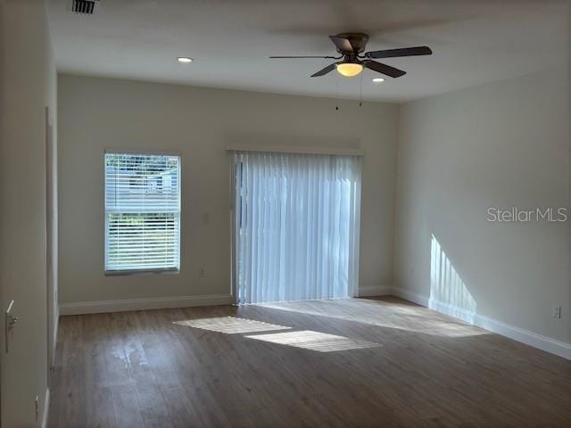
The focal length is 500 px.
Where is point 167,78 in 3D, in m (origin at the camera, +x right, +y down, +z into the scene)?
(-1.34, -1.53, 5.70)

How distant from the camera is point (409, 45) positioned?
4.22 m

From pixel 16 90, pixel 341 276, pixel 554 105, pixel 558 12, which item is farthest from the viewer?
pixel 341 276

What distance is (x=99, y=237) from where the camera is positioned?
580cm

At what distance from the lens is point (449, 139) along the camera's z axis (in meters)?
6.19

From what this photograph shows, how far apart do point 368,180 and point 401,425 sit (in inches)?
167

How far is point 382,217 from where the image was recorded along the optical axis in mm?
7211

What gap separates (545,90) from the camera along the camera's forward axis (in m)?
4.87

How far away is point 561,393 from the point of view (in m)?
3.86

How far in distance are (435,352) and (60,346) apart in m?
3.53

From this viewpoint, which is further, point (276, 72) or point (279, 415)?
point (276, 72)

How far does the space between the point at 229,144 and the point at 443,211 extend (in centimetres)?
280

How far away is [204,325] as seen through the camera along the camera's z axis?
545cm

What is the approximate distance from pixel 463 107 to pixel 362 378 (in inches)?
138

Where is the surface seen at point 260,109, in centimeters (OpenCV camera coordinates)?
(-33, -135, 645)

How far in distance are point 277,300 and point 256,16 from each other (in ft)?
13.1

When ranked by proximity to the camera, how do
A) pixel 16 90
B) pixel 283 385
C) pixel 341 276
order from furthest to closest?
pixel 341 276, pixel 283 385, pixel 16 90

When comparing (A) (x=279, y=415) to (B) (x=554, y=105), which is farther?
(B) (x=554, y=105)

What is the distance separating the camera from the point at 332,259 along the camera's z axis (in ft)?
22.6

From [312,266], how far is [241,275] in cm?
101

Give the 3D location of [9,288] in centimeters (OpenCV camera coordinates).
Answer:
(-96, 26, 174)

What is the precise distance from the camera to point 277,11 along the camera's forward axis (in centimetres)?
339

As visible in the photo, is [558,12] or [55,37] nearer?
[558,12]
